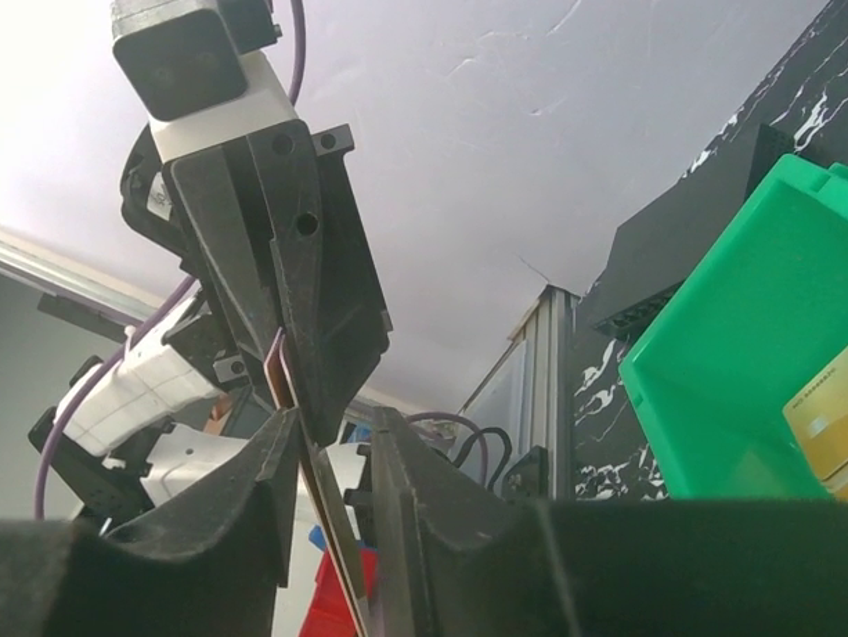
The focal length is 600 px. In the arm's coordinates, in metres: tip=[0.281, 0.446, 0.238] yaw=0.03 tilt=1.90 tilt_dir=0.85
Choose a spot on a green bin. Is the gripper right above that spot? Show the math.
Green bin: at (816, 256)
Where the gripper would land: right of the image
Error right in the image ≈ 0.134 m (measured parallel to the ground, though from here the point appears left of the landing spot)
Error up in the image ≈ 0.104 m
Image right, in the arm's axes = (cos(yaw), sin(yaw)) = (cos(0.03), sin(0.03)) = (1.000, 0.030)
Image up, in the arm's axes = (-sin(yaw), cos(yaw)) = (-0.030, 1.000)
Move = error right × image right + error up × image up = 0.134 × (1.000, 0.030) + 0.104 × (-0.030, 1.000) = (0.131, 0.108) m
Goal = tip + move = (0.281, 0.446) + (0.131, 0.108) = (0.412, 0.554) m
Distance to move = √(0.131² + 0.108²) = 0.170 m
Lined up (within 0.02 m)? 0.170 ≥ 0.02, so no
